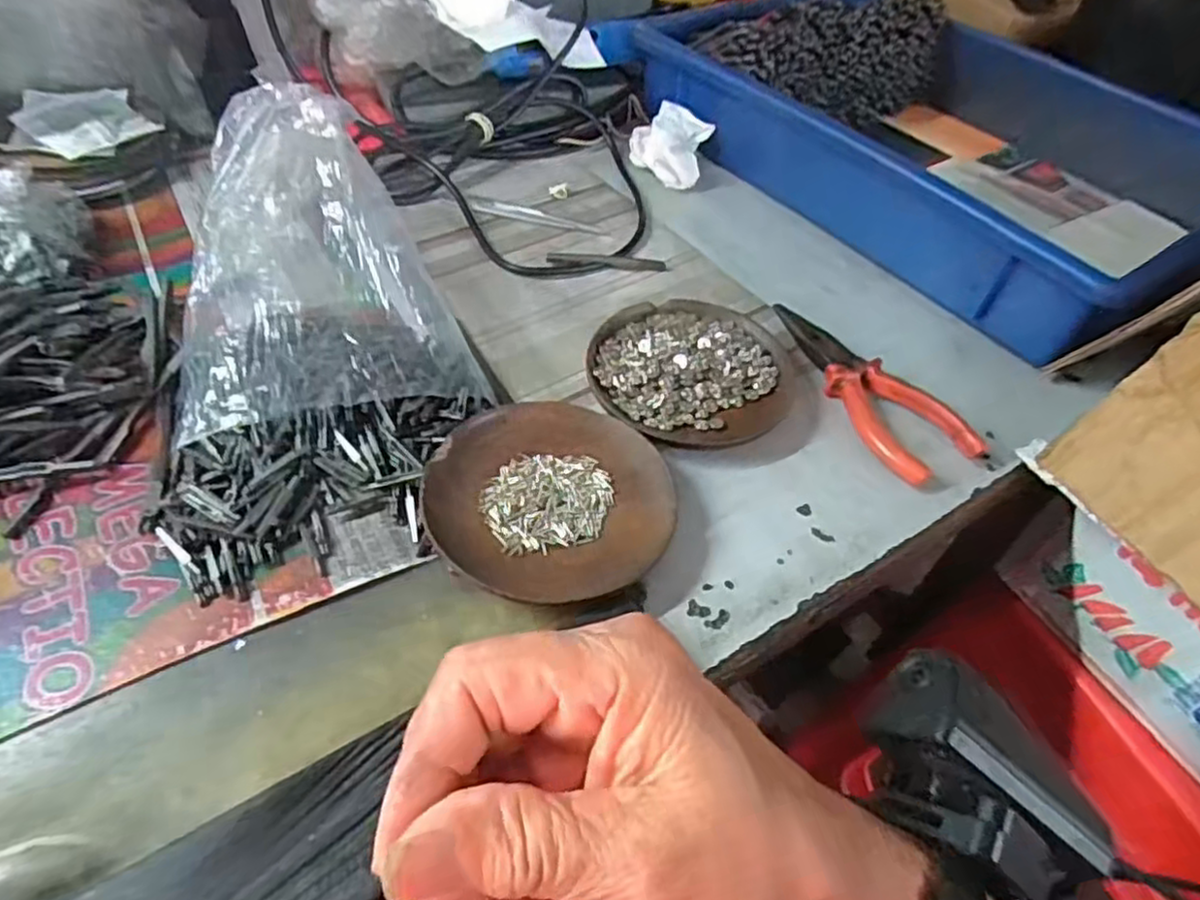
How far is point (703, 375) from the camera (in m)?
0.40
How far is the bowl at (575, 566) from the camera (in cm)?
33.7
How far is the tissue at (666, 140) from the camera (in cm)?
55.5
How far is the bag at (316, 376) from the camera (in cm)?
36.7
